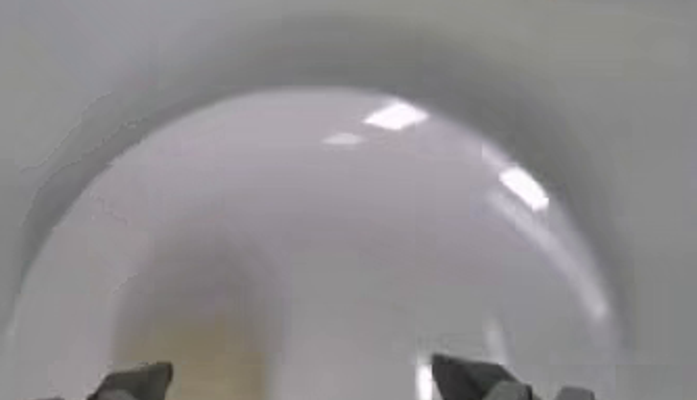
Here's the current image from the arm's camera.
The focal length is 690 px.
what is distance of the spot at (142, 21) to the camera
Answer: About 14.0 inches
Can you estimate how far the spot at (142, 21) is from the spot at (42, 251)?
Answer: About 5.1 inches
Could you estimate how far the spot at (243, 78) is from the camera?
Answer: About 14.3 inches
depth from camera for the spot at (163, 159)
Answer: About 13.1 inches
